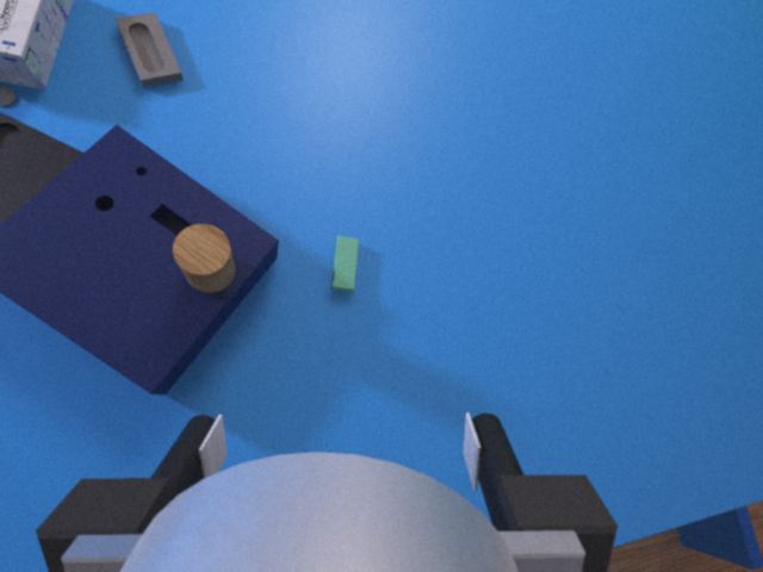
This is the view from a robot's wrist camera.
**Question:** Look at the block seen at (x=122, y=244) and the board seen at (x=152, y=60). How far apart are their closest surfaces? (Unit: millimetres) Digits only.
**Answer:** 71

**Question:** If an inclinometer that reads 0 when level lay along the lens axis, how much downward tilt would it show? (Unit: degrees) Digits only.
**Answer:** 69

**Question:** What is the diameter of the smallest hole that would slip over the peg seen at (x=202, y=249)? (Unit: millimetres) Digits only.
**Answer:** 36

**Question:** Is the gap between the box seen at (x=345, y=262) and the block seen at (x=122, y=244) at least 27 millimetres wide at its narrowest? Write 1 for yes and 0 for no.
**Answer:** 1

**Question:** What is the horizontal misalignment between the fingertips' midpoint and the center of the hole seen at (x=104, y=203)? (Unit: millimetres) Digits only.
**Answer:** 217

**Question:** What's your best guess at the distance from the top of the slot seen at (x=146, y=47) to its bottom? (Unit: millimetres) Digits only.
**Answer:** 6

